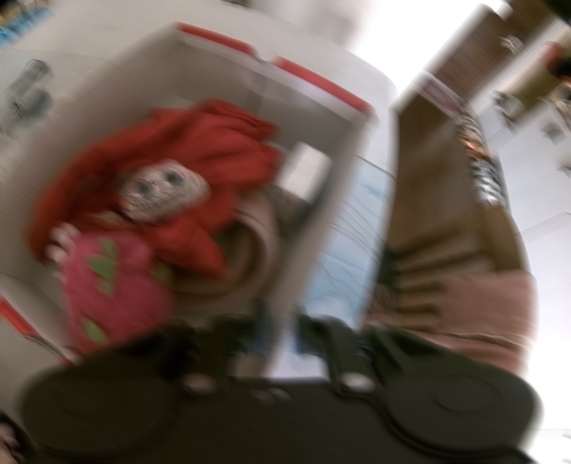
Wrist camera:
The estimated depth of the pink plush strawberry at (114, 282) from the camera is 11.5 cm.
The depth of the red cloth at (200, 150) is 17.2 cm.
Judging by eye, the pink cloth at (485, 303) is 36.5 cm from the camera.
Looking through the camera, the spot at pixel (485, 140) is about 183.1 cm away.
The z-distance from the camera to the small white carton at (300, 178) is 18.6 cm.
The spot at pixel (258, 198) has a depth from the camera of 19.4 cm.
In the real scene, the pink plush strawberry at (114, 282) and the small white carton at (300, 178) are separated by 13.9 cm, point to point.
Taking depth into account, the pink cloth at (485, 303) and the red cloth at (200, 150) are 49.1 cm apart.
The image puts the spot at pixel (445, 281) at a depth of 48.1 cm.
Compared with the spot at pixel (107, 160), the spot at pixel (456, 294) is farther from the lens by 28.7 cm.
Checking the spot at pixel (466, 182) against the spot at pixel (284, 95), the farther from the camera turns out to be the spot at pixel (466, 182).
